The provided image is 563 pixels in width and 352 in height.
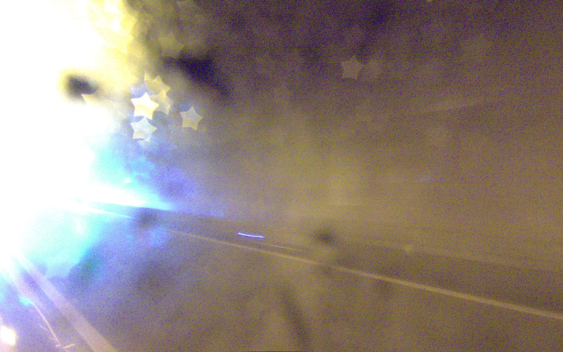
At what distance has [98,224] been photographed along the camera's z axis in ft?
31.6

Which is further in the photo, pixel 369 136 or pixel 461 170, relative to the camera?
pixel 369 136

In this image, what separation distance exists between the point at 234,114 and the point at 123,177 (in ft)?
32.9

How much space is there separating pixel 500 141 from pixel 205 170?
8427 mm

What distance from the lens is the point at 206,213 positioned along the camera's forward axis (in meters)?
10.0

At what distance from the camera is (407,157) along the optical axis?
581 centimetres

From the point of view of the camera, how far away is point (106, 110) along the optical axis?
14703 mm

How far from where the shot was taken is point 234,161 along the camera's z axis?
9296 millimetres

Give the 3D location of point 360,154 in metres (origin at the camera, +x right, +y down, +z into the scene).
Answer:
(1.84, -0.44, 6.47)

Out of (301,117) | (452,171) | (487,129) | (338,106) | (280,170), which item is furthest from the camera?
(280,170)

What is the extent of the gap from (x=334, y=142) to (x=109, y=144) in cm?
1487

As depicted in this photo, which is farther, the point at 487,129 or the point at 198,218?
the point at 198,218

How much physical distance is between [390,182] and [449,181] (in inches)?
41.3

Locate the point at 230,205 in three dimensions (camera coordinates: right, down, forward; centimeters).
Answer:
(-147, 95, 927)

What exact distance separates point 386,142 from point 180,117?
795 centimetres

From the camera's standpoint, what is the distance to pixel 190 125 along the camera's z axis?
10.7 m

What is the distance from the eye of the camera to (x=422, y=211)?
554 centimetres

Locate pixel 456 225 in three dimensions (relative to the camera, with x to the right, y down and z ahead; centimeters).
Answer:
(313, 86, 512)

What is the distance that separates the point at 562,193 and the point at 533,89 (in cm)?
157

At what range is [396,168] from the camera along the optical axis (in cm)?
591

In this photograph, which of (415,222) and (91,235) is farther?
(91,235)

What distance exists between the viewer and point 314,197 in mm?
7237

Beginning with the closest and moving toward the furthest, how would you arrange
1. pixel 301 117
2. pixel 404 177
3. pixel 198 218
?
1. pixel 404 177
2. pixel 301 117
3. pixel 198 218
